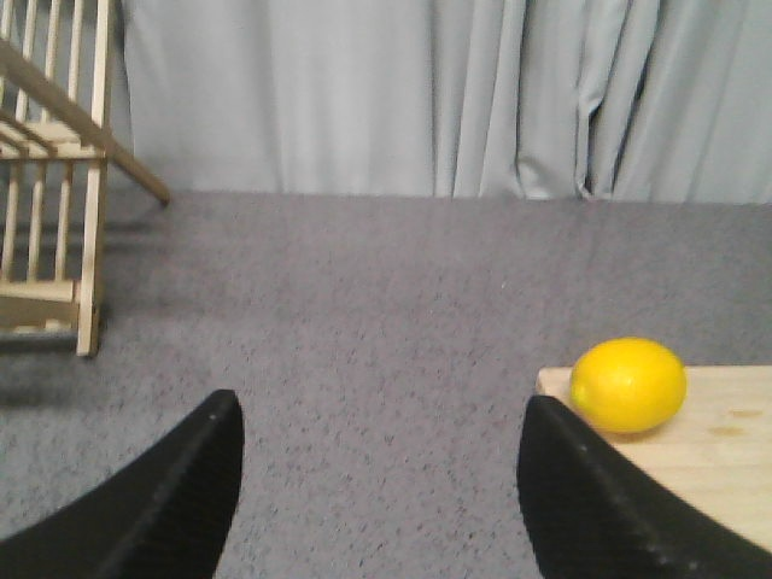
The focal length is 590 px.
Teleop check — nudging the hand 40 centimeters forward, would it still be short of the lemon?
no
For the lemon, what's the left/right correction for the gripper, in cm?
right: 16.9 centimeters
